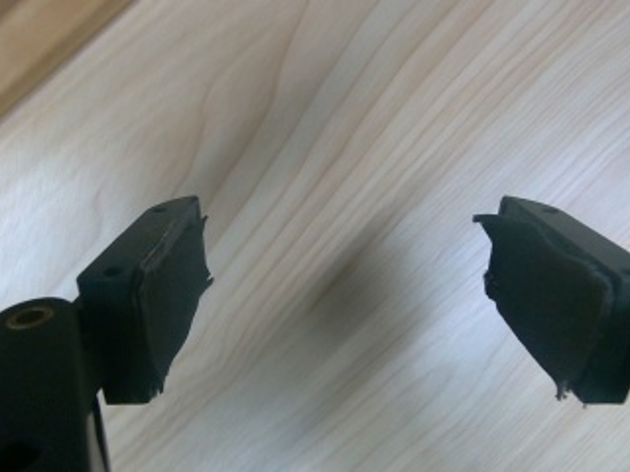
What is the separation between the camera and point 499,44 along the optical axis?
15.9 cm

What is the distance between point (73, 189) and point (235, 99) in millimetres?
68

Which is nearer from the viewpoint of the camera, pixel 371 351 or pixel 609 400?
pixel 609 400

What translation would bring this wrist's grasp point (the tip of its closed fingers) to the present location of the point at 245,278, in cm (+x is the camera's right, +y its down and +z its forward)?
(-3.1, 2.0, 4.4)

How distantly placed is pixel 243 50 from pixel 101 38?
54 mm

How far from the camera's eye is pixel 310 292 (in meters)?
0.151

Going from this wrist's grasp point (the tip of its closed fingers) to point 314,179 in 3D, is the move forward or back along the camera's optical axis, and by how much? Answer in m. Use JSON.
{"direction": "forward", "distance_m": 0.047}

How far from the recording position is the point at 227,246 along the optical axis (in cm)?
15.3

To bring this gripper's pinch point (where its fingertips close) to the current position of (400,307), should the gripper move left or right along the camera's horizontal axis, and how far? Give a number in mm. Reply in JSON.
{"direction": "right", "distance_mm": 24}

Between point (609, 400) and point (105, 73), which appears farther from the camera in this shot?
point (105, 73)

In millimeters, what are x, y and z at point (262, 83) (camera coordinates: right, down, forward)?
(-19, -57, 159)

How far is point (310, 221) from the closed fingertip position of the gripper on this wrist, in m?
0.046

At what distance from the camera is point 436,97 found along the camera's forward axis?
157 mm

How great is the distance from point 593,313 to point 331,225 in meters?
0.093

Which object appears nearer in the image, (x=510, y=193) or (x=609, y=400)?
(x=609, y=400)

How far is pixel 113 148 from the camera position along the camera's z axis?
158 mm

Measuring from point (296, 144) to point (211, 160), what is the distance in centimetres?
3.1

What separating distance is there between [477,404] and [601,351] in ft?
0.275

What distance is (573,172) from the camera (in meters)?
0.153

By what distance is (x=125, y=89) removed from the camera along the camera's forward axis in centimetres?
16.0

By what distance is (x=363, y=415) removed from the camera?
0.146 meters

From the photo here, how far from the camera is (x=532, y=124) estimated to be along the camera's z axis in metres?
0.155

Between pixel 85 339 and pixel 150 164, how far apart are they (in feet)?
0.324

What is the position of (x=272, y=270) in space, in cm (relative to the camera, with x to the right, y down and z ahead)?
(-1.5, 1.2, 15.2)

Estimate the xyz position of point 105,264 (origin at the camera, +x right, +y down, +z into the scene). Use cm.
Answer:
(-3.7, 0.5, 7.5)
